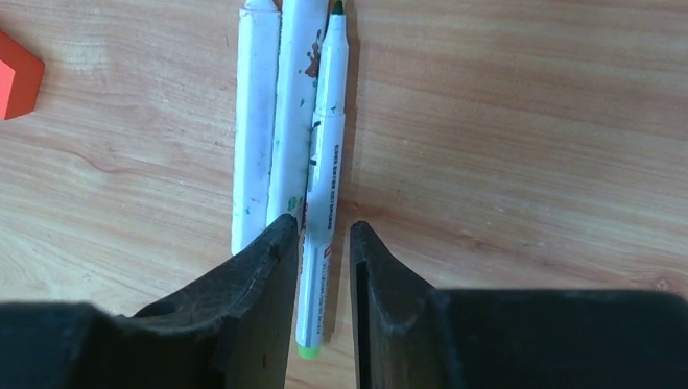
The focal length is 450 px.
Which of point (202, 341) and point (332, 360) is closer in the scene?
point (202, 341)

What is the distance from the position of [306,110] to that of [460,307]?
0.108 m

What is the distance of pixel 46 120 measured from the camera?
179mm

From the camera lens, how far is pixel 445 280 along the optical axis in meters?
0.157

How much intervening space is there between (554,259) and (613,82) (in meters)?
0.056

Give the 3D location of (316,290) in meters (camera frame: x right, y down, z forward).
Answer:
(-0.010, 0.035, 0.165)

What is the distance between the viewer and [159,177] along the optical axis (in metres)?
0.175

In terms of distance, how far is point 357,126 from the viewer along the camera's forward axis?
142mm

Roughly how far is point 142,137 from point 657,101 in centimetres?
16.8

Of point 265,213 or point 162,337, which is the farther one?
point 265,213

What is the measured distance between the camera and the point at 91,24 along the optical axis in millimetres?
154

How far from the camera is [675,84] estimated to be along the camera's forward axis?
0.113 m

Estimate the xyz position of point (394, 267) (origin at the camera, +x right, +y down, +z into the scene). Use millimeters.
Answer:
(11, 16, 99)

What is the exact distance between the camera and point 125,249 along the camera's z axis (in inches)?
7.76

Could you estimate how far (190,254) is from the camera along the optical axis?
187 mm

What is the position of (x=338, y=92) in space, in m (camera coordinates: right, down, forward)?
(-0.002, -0.031, 0.132)

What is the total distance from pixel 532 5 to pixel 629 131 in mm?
43

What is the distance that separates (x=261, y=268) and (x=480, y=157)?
0.075 meters

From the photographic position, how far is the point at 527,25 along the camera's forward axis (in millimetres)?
117

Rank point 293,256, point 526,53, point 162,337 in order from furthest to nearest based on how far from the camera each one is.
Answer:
point 293,256 > point 526,53 > point 162,337

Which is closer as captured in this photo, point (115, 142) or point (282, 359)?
point (282, 359)

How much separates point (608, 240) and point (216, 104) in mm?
133

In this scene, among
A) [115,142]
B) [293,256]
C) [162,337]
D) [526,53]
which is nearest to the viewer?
[162,337]
